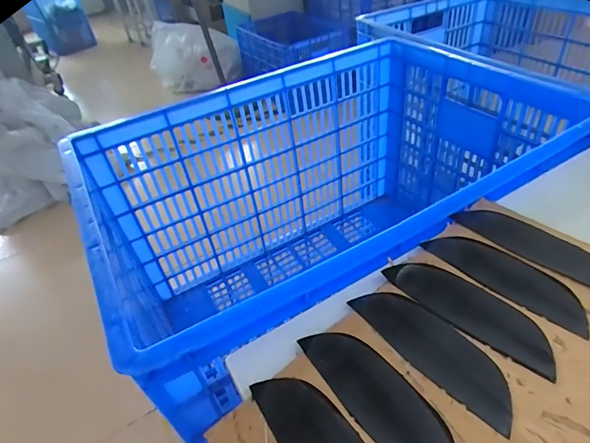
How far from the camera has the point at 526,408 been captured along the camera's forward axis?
26.1 cm

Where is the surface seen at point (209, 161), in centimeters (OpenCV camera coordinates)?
(-16.3, -11.4, 75.3)

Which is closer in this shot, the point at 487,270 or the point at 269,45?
the point at 487,270

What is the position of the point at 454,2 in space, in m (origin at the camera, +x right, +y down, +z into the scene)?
(0.438, -0.600, 1.059)

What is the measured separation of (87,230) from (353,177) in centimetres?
66.5

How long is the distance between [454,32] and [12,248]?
6.732ft

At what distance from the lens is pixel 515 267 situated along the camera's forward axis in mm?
344

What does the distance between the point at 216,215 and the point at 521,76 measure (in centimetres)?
59.9

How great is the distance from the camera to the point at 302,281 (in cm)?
35.4

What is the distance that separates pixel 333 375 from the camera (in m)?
0.299

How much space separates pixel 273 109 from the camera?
761mm

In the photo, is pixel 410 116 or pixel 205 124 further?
pixel 410 116

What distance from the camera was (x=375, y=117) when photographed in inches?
35.24

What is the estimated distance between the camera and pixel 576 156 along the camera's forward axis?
1.568ft

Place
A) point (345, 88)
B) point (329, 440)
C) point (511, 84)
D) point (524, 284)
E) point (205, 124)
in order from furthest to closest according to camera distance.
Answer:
point (345, 88) → point (205, 124) → point (511, 84) → point (524, 284) → point (329, 440)

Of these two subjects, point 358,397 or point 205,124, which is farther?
point 205,124

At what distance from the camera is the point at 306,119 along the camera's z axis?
0.808 m

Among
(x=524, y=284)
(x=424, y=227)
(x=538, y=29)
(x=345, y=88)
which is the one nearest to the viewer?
(x=524, y=284)

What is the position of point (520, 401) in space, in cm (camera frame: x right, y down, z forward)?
(15.5, 12.4, 26.5)

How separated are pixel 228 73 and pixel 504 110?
7.681 feet

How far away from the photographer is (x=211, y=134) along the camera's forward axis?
72.9cm

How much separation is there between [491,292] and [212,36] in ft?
8.509
